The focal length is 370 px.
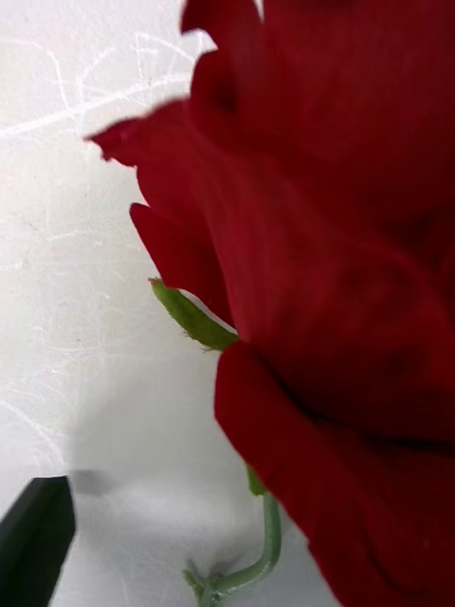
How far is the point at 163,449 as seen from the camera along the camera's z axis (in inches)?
4.20

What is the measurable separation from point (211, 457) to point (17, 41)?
0.119 metres

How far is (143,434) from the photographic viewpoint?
106 mm

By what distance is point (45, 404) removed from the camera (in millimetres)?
107

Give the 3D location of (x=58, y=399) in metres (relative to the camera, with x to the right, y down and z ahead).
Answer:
(-0.048, 0.028, 0.107)

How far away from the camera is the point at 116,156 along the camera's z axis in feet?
0.291

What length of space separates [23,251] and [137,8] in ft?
0.218

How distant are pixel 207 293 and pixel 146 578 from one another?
3.70 inches

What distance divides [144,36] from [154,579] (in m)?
0.153

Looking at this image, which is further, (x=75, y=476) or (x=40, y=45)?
(x=75, y=476)

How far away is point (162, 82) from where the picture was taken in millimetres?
89

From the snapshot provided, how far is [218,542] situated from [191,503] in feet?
0.050

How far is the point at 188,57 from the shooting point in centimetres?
8.8

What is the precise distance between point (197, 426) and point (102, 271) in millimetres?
50

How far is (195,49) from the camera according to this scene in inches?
3.42

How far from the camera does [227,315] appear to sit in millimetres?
94

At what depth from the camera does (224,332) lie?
0.096 meters

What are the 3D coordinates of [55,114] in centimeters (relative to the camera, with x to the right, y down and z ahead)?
(-4.3, -4.8, 9.3)

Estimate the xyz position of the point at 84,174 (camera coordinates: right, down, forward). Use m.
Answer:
(-0.036, -0.033, 0.095)

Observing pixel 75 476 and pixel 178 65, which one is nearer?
pixel 178 65
